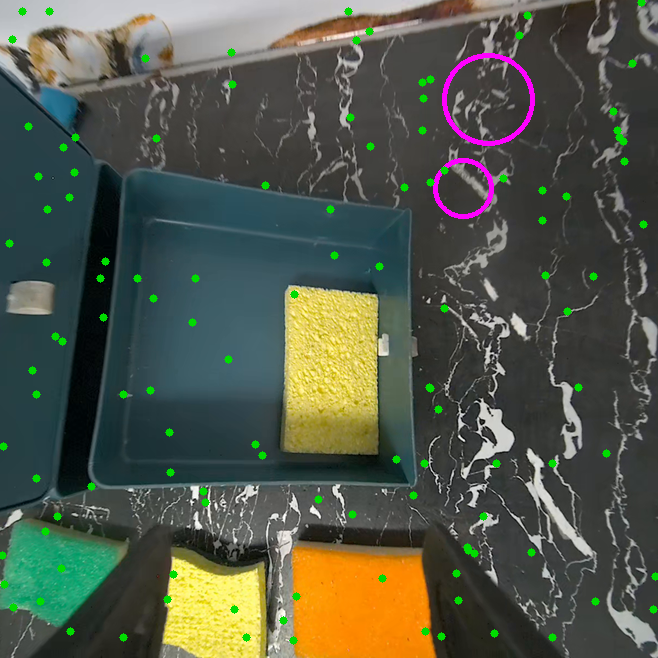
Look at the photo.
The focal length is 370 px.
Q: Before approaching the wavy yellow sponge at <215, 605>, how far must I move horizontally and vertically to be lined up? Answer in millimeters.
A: 68 to the left; 224 down
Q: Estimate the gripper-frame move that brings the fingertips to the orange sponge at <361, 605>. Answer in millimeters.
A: 45 to the right; 200 down; 98 forward
